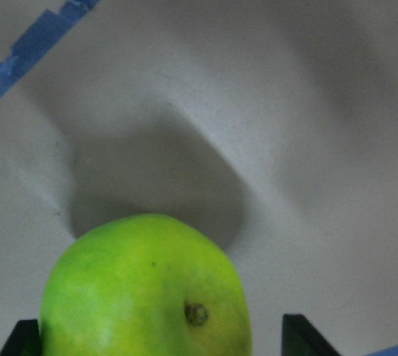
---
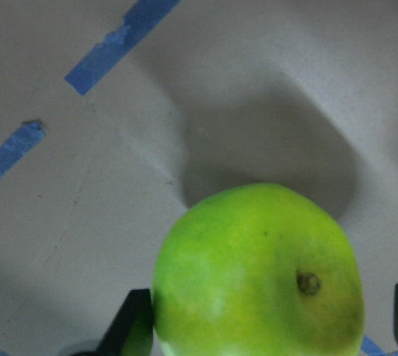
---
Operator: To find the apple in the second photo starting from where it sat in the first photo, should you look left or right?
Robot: Right.
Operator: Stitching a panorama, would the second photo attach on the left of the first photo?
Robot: Yes.
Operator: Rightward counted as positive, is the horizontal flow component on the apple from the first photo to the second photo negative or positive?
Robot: Positive.
